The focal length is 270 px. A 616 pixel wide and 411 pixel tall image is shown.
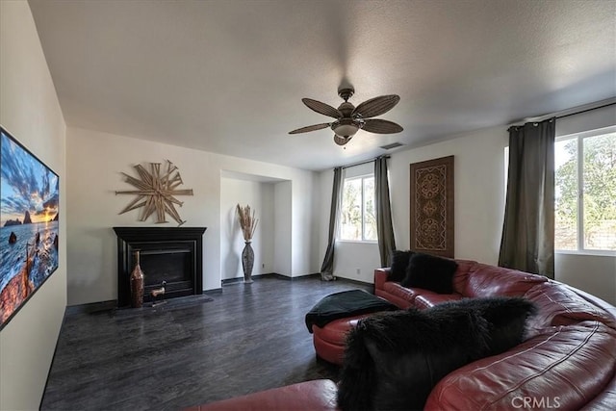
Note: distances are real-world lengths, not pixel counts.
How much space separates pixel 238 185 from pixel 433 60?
16.5 feet

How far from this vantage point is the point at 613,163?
9.89 feet

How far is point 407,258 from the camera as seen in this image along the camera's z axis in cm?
412

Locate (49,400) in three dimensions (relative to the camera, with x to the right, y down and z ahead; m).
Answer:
(-1.93, 1.46, 1.99)

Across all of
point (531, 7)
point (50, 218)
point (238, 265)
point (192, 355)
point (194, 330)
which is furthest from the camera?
point (238, 265)

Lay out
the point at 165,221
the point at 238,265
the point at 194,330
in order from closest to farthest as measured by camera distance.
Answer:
the point at 194,330
the point at 165,221
the point at 238,265

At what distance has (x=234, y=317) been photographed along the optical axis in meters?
3.79

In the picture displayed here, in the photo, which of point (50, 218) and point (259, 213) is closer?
point (50, 218)

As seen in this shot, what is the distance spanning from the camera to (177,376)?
2299 mm

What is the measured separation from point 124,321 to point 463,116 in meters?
5.27

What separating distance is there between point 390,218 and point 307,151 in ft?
6.74

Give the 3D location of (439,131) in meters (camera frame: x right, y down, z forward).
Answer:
(2.00, -1.13, 4.05)

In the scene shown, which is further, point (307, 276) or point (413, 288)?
point (307, 276)

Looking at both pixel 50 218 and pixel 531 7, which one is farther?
pixel 50 218

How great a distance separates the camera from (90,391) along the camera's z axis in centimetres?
209

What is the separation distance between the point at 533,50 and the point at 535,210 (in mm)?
2123

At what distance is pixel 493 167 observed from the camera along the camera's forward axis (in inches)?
154

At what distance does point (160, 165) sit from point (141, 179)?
0.39m

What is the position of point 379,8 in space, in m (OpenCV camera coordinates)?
(0.46, -1.26, 1.71)

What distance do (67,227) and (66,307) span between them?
1.13m

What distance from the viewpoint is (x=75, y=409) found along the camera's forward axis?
1907mm

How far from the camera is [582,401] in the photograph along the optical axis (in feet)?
2.56

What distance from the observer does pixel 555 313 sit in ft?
5.25
